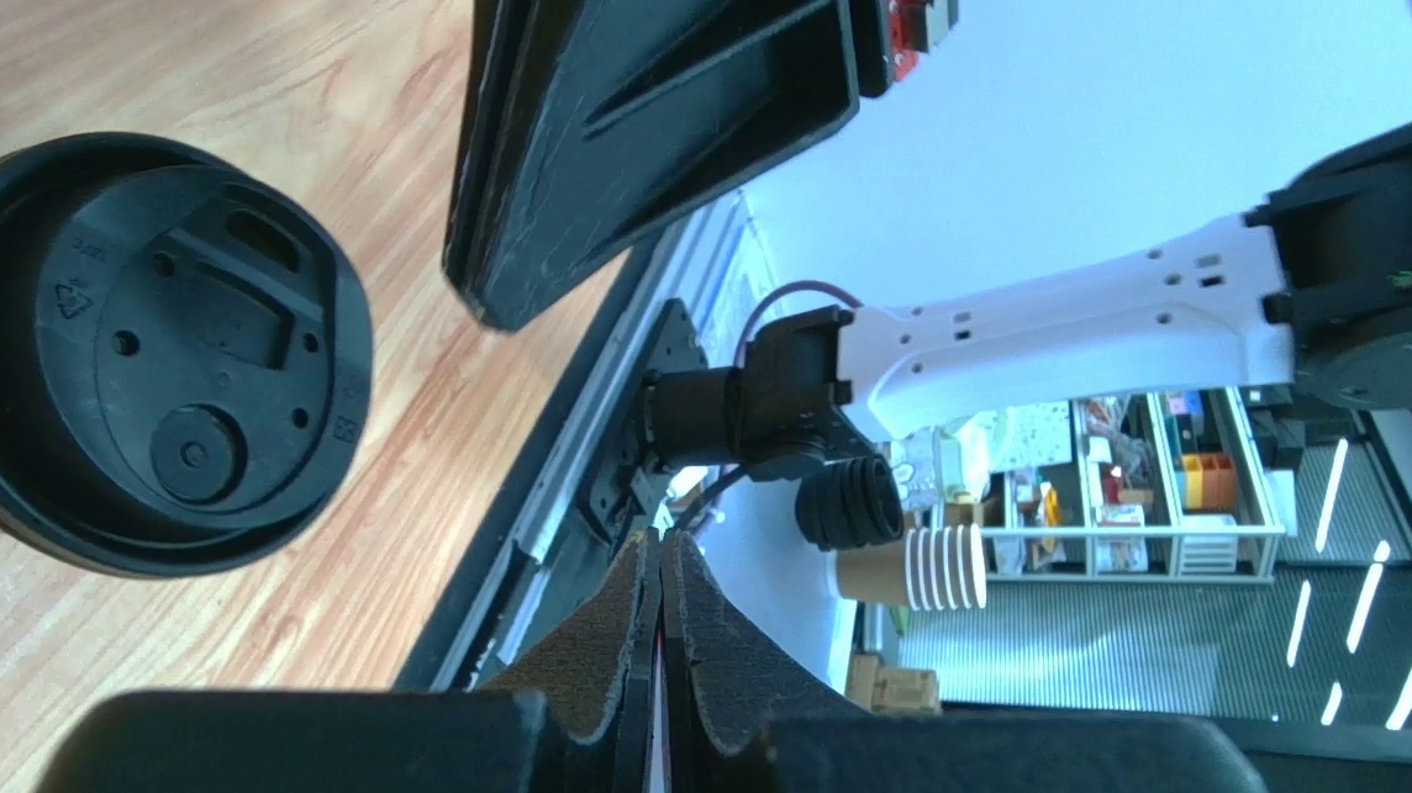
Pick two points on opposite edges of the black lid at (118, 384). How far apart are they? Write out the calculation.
True size ≈ 7.8 cm
Endpoints: (51, 552), (209, 157)
Size in pixels = √((209 - 51)² + (552 - 157)²) = 425 px
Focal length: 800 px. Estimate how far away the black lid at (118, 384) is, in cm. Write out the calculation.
Depth = focal length × true size / size in pixels = 800 × 7.8 / 425 = 14.7 cm
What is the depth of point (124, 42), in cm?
24.5
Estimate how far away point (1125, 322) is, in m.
0.36
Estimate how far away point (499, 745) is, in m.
0.03
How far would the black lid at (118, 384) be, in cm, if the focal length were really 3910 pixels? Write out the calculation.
Depth = focal length × true size / size in pixels = 3910 × 7.8 / 425 = 71.8 cm
